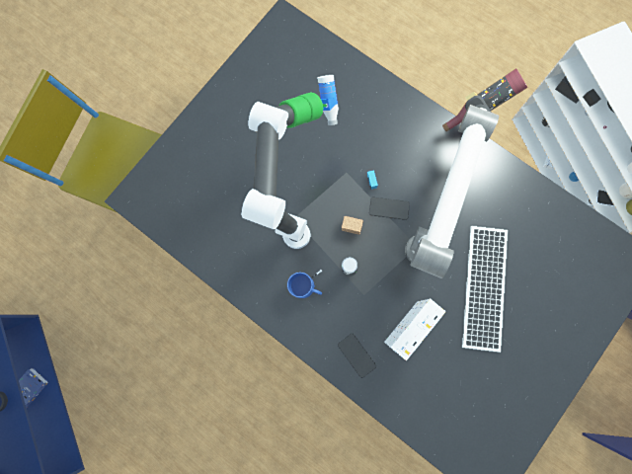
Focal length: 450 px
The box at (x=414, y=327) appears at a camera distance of one hundred thirty-two centimetres.
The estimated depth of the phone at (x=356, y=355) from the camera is one hundred fifty-seven centimetres.
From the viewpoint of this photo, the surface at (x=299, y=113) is one hundred twenty-three centimetres away.
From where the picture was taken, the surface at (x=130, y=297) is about two hundred sixty-one centimetres away.
